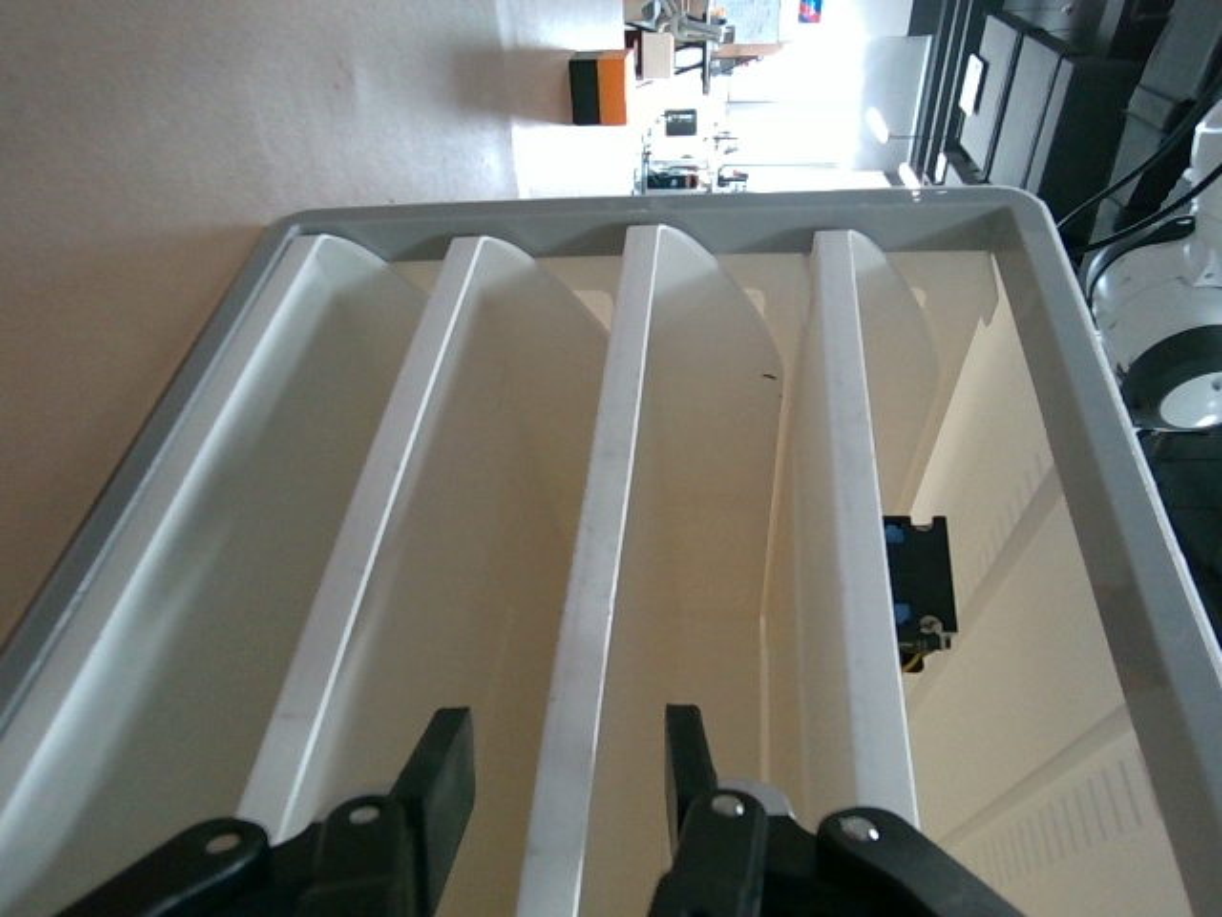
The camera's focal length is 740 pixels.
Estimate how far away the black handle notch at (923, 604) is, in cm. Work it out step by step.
Real span ≈ 3.5 cm
Edge pixels: (915, 525), (929, 654)
Span in pixels = √((929 − 915)² + (654 − 525)²) = 130 px
Depth = focal length × real span ÷ span in pixels = 740 × 3.5 ÷ 130 = 19.9 cm
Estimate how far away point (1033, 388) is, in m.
0.23
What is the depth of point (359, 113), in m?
0.37
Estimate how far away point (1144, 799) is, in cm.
16.9
